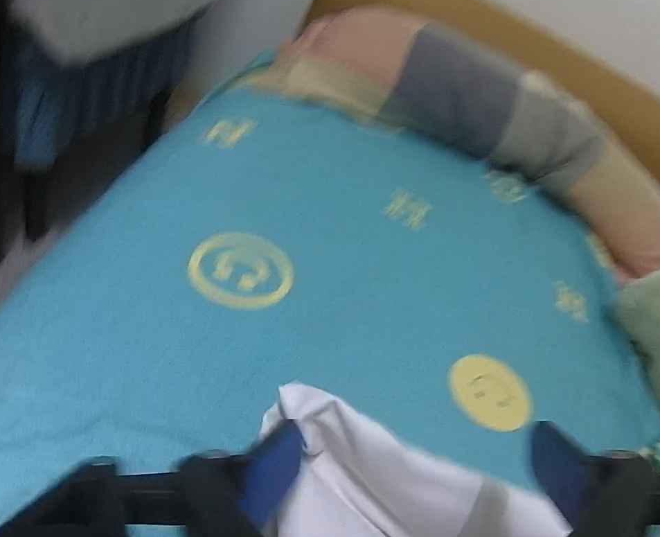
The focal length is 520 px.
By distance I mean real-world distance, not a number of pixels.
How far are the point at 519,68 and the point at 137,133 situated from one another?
859 millimetres

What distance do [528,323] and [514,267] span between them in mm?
79

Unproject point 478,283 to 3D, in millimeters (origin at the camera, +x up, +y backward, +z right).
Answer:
(-12, -446, 131)

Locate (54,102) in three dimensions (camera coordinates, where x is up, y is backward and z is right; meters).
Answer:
(0.250, -0.678, -0.426)

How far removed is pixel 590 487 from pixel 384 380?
0.244 m

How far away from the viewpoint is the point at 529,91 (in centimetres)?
62.0

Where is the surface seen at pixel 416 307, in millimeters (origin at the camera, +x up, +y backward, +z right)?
(-30, -395, 66)

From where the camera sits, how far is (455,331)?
390 millimetres

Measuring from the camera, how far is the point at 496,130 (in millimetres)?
624

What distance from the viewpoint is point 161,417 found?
0.264 m

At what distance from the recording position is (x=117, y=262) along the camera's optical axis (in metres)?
0.336

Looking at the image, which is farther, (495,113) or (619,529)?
(495,113)

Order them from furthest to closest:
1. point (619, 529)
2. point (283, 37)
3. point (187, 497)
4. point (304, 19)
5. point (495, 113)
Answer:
point (283, 37) > point (304, 19) > point (495, 113) > point (187, 497) > point (619, 529)

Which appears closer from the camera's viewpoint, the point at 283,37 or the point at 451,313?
the point at 451,313

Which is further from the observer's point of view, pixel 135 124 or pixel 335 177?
pixel 135 124

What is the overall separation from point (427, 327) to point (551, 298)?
16.9 centimetres

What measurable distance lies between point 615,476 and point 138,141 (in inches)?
47.02

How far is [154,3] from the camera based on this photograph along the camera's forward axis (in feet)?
2.336

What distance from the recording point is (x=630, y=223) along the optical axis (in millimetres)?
634

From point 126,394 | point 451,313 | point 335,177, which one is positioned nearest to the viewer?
point 126,394

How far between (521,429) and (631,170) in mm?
496

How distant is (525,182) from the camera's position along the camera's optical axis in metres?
0.655

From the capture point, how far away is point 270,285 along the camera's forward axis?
36.4 centimetres
